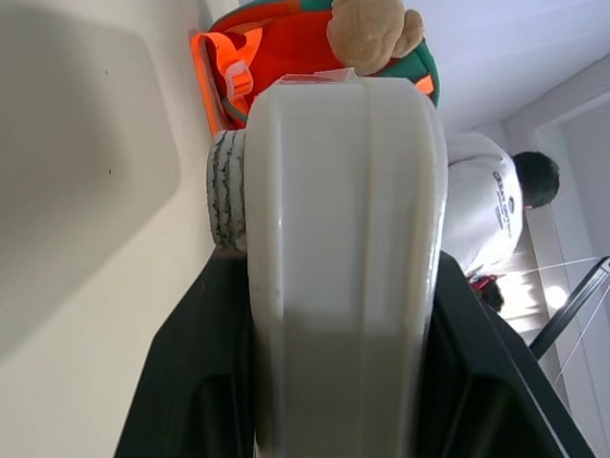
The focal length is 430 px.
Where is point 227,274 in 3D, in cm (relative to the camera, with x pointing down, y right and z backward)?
(0.8, -1.3, -7.2)

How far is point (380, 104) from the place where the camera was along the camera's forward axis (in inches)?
2.47

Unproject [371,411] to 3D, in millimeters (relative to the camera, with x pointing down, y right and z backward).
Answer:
(28, 10, -66)

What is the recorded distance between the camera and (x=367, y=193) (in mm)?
62

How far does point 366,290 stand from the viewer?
62 millimetres

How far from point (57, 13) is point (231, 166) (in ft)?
0.371

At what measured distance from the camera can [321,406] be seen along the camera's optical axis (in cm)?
6.6

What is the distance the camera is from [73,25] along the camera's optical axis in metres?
0.145

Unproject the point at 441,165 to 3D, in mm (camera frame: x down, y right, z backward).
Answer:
(-9, 20, -62)

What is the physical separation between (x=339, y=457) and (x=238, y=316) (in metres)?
0.028

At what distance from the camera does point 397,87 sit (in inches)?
2.54

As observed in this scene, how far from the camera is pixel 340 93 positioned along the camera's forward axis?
2.52 inches

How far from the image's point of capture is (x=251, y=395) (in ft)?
0.210

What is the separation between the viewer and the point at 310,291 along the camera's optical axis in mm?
62

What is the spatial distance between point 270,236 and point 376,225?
15mm
